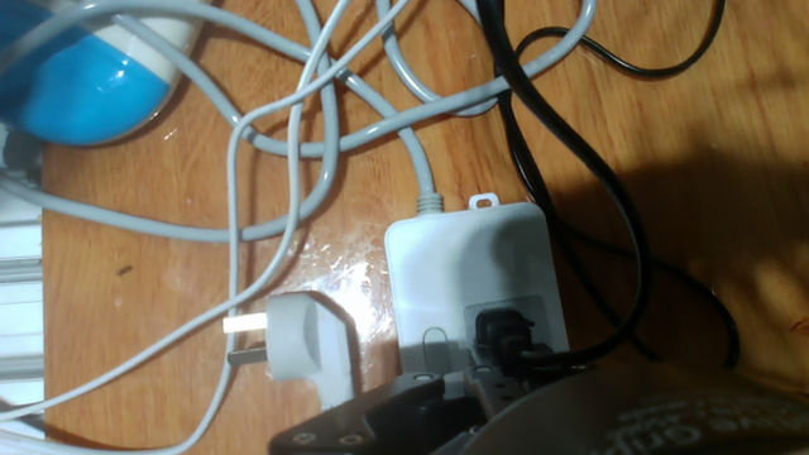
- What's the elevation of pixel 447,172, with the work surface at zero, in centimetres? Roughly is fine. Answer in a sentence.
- It's 0 cm up.
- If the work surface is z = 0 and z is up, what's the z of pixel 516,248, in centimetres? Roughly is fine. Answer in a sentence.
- Its height is 3 cm.
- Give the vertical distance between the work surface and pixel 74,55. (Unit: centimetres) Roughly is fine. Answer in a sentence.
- It's 3 cm up.
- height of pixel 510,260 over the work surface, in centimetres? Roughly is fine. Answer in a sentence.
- Its height is 3 cm.
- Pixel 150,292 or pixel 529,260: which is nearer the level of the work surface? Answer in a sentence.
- It's pixel 150,292.
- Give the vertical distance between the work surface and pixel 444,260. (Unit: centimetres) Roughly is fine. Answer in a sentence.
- Its height is 3 cm.
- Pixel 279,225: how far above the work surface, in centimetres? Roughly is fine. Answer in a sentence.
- It's 2 cm up.
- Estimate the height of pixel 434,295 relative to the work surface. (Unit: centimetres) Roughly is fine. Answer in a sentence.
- It's 3 cm up.
